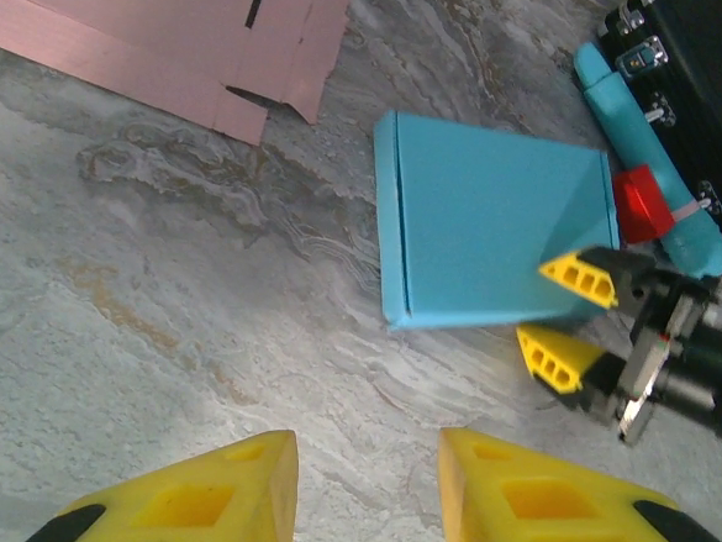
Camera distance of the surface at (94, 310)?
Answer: 25 cm
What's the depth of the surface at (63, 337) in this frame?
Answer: 24 cm
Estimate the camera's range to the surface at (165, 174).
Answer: 27 cm
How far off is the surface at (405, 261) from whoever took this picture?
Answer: 29 cm
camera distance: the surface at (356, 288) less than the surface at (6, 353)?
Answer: No
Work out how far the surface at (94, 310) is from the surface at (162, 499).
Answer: 21 cm
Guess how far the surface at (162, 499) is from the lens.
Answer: 7 cm
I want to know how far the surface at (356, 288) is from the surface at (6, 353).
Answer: 19 cm
